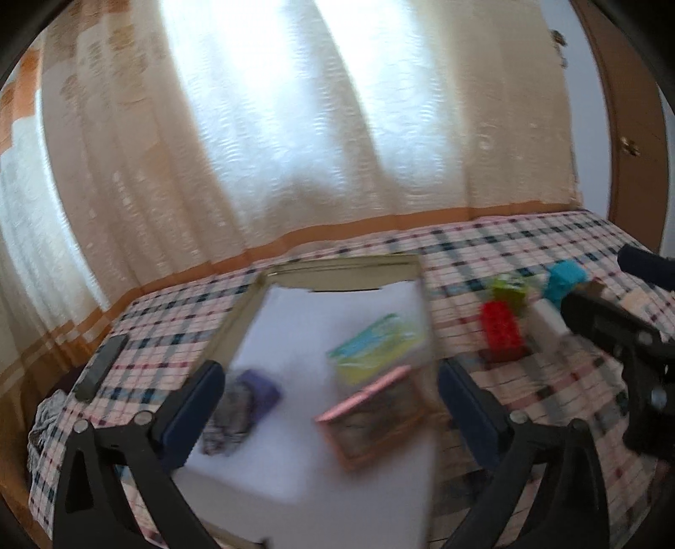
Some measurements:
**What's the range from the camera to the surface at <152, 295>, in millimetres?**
About 498mm

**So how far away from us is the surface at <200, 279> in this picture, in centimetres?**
About 49.3cm

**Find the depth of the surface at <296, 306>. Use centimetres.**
About 31.1cm

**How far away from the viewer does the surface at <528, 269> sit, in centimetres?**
About 27.5cm

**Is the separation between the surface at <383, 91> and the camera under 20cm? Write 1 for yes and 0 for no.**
0

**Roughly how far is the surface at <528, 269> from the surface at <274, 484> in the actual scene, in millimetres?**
About 376mm

